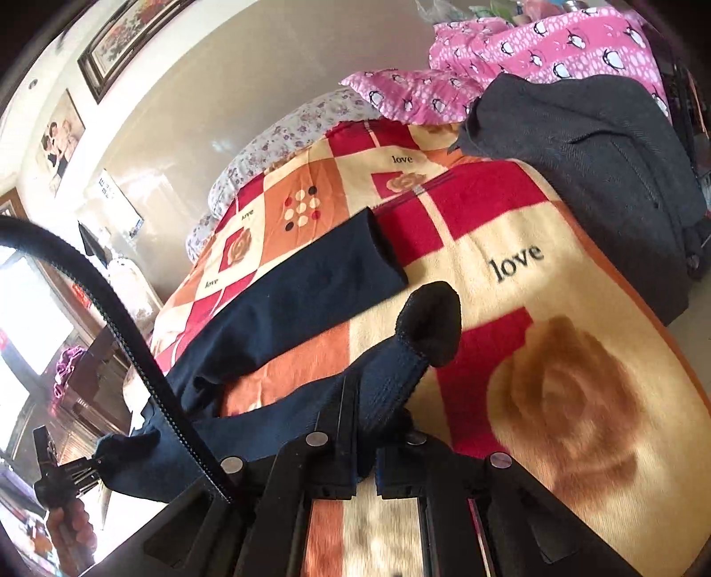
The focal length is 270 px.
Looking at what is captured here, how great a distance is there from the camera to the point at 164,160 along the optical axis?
3.385 feet

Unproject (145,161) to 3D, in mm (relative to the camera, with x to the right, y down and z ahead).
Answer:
(-1197, -870, 1009)

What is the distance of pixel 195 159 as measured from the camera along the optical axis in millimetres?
1063

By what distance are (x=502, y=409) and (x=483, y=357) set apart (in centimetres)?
4.7

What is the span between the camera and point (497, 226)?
0.241m

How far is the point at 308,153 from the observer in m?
0.743

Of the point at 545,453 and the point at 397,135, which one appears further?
the point at 397,135

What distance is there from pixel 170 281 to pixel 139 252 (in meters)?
0.322

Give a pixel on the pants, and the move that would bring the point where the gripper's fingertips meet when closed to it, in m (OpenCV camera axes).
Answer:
(302, 289), offset (-0.067, -0.068, 0.194)

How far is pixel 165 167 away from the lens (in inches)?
41.65

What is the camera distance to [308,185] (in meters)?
0.716

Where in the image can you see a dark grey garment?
(591, 168)

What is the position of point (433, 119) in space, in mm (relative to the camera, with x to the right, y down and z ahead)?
(248, -647, 712)

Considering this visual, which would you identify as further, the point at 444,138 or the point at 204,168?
the point at 204,168

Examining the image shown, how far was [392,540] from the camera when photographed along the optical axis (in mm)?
123

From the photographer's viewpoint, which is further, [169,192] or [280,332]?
[169,192]

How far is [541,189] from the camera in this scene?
0.230 meters

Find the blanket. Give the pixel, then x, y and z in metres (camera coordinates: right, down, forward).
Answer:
(555, 399), at (0.122, 0.052, 0.131)

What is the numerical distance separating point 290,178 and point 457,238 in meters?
0.674

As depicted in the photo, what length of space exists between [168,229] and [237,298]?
1408 millimetres
